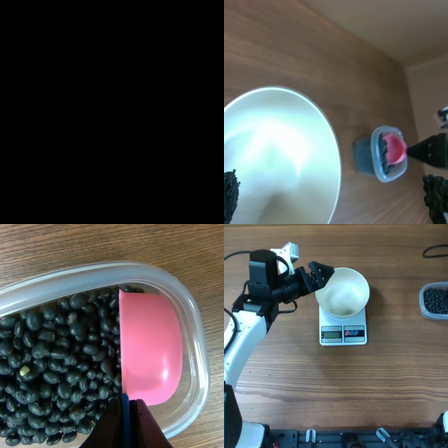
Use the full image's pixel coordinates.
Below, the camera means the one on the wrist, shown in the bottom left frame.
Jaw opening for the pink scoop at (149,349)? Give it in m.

Somewhere near 0.035 m.

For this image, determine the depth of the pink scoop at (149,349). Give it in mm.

The depth is 114 mm.

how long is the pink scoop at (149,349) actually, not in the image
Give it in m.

It comes to about 0.066 m.

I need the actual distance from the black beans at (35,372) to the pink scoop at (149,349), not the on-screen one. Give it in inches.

The distance is about 2.8 in.

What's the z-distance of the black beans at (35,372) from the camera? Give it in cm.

The black beans at (35,372) sits about 12.6 cm away.

